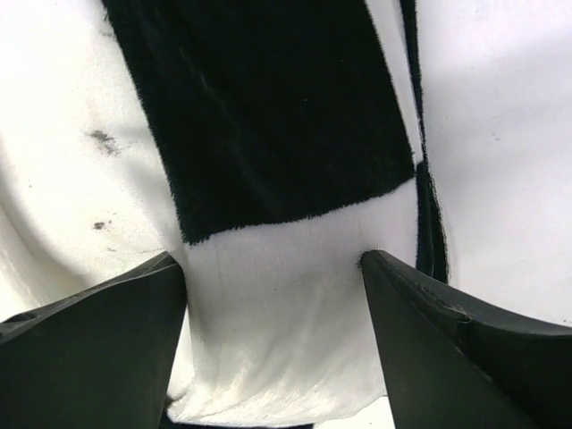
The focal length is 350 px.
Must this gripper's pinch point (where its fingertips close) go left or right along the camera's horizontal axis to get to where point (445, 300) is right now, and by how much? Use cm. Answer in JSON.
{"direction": "right", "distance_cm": 4.3}

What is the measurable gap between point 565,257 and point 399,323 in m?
0.250

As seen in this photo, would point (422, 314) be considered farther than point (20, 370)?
Yes

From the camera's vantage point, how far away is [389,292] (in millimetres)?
115

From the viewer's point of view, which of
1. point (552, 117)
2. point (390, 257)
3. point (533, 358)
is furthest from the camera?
point (552, 117)

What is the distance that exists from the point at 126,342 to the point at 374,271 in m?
0.088

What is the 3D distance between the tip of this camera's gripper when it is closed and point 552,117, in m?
0.228

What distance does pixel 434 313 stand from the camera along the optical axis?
8.1 cm

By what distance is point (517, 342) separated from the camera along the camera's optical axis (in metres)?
0.053

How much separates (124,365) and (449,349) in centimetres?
7.7

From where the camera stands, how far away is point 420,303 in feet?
0.293

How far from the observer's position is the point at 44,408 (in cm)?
6.1

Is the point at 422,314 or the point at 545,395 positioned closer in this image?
the point at 545,395

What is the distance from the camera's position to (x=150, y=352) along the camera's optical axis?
0.333 feet

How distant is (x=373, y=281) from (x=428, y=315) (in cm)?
5.0

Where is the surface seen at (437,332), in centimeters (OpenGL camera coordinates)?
(3.6, -2.7, -8.0)

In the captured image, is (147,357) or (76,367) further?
(147,357)

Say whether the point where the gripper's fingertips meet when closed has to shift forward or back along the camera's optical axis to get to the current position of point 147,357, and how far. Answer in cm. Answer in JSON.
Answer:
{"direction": "back", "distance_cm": 4.9}

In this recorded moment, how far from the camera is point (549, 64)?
22.9 cm

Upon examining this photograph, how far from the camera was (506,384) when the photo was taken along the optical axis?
5.7cm

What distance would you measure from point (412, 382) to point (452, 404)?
22mm

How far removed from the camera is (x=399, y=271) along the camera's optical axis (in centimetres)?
11.0

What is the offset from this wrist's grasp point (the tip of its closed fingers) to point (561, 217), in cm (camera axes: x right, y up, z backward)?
(21.4, 1.7, -11.1)

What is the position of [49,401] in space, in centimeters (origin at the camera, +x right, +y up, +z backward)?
(-4.2, -3.3, -6.2)

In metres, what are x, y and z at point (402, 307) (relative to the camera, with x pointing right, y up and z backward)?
(0.035, -0.027, -0.102)

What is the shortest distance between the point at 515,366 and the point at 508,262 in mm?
262

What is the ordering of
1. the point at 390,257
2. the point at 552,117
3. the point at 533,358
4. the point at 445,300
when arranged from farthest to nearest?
the point at 552,117, the point at 390,257, the point at 445,300, the point at 533,358
